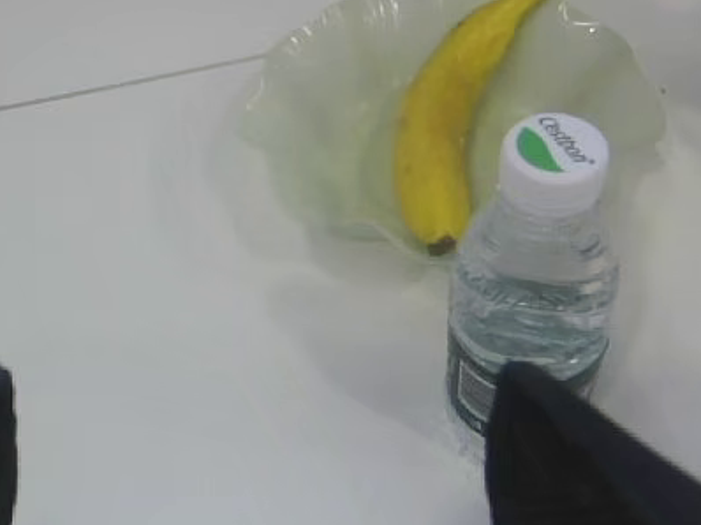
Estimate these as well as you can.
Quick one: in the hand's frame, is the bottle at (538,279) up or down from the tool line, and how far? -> down: 6.2 cm
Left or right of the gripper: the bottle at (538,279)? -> right
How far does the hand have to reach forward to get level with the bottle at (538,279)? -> about 17.1 cm
